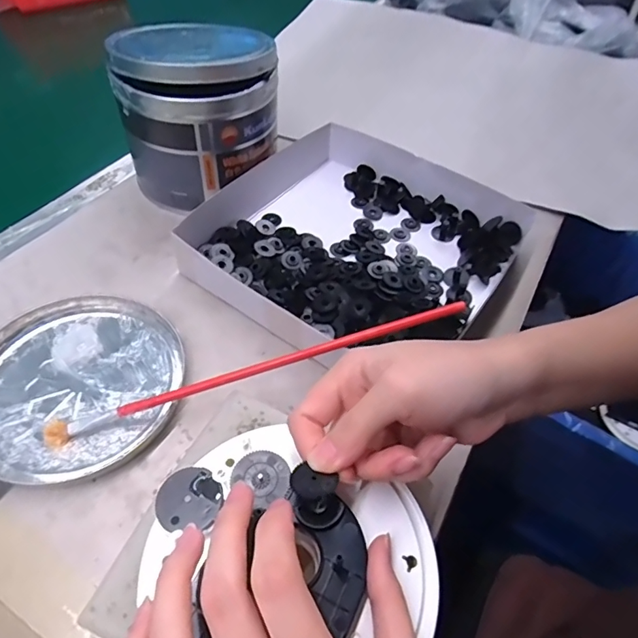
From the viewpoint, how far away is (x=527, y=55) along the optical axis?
23.49 inches

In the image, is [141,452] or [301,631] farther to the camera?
[141,452]

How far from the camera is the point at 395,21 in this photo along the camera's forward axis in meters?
0.627

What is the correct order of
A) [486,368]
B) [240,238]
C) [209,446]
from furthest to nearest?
[240,238] > [209,446] > [486,368]

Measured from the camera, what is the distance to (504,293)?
0.366 meters

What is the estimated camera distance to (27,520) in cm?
23.9

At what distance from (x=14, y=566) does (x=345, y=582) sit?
167mm

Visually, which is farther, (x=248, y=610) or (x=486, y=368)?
(x=486, y=368)

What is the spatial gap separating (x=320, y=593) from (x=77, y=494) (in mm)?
148

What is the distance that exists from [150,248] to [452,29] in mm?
505

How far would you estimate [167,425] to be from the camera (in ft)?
0.904

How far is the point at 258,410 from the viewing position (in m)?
0.257

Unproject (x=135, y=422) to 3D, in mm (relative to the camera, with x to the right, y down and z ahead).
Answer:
(-110, 62, 277)

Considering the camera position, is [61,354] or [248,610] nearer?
[248,610]

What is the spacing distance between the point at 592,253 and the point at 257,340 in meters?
0.632

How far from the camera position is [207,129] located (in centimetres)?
33.8

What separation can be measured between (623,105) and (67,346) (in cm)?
64.2

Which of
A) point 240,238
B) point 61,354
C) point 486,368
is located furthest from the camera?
point 240,238

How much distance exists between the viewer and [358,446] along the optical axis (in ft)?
0.624

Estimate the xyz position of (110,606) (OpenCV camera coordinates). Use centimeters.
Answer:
(-8.9, 12.3, 19.7)

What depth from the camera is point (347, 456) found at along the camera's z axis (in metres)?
0.192

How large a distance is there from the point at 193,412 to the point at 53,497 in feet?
0.274

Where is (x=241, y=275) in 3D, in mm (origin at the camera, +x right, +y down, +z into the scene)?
(-58, -33, 345)
